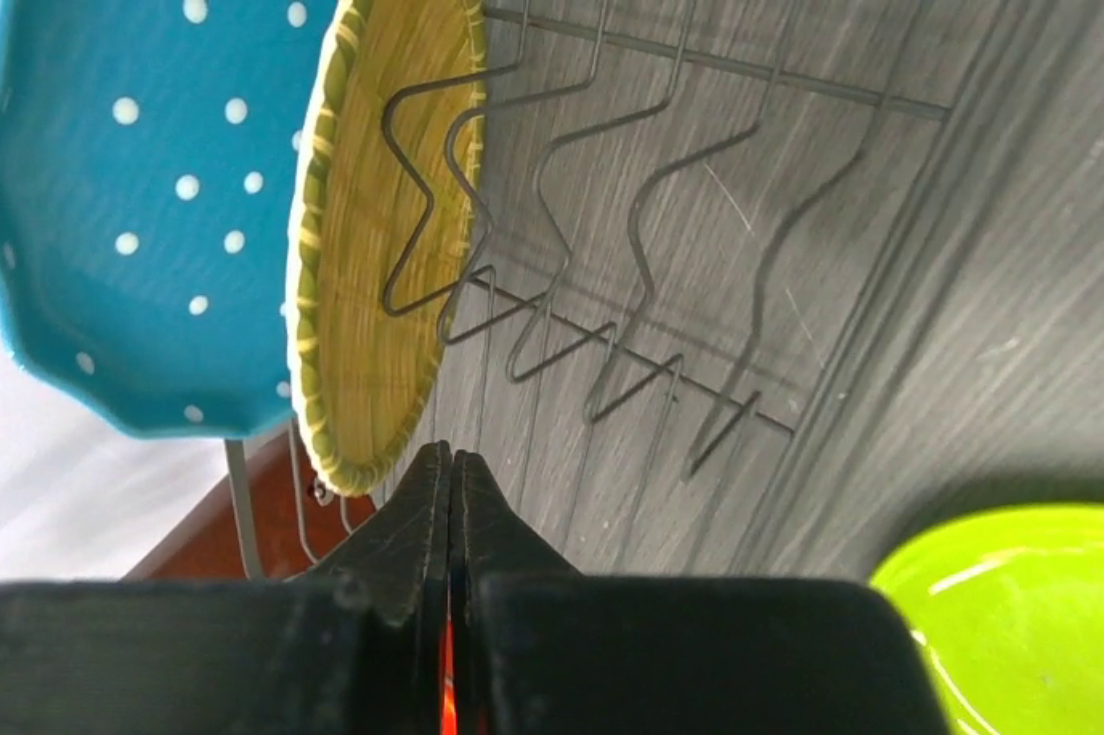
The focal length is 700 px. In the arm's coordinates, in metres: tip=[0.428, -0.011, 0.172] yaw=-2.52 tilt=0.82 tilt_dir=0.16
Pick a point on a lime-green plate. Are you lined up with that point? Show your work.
Lime-green plate: at (1011, 586)
Where the gripper would land if lowered vertically: (761, 271)
Gap right in the image ≈ 0.105 m
Gap up in the image ≈ -0.082 m
Image right, in the arm's axes = (cos(yaw), sin(yaw)) = (cos(-2.52), sin(-2.52)) = (-0.813, -0.582)
Image up, in the arm's axes = (-sin(yaw), cos(yaw)) = (0.582, -0.813)
Move = gap right × image right + gap up × image up = 0.105 × (-0.813, -0.582) + (-0.082) × (0.582, -0.813) = (-0.133, 0.006) m
New position = tip + move = (0.428, -0.011) + (-0.133, 0.006) = (0.295, -0.005) m
Distance to move = √((-0.133)² + 0.006²) = 0.133 m
Lined up (within 0.02 m)? 0.133 ≥ 0.02, so no
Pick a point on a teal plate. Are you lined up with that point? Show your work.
Teal plate: at (122, 177)
Where the gripper would land if lowered vertically: (761, 271)
Gap right in the image ≈ -0.139 m
Gap up in the image ≈ 0.037 m
Image right, in the arm's axes = (cos(yaw), sin(yaw)) = (cos(-2.52), sin(-2.52)) = (-0.813, -0.582)
Image up, in the arm's axes = (-sin(yaw), cos(yaw)) = (0.582, -0.813)
Move = gap right × image right + gap up × image up = -0.139 × (-0.813, -0.582) + 0.037 × (0.582, -0.813) = (0.135, 0.051) m
New position = tip + move = (0.428, -0.011) + (0.135, 0.051) = (0.563, 0.040) m
Distance to move = √(0.135² + 0.051²) = 0.144 m
Lined up (within 0.02 m)? 0.144 ≥ 0.02, so no
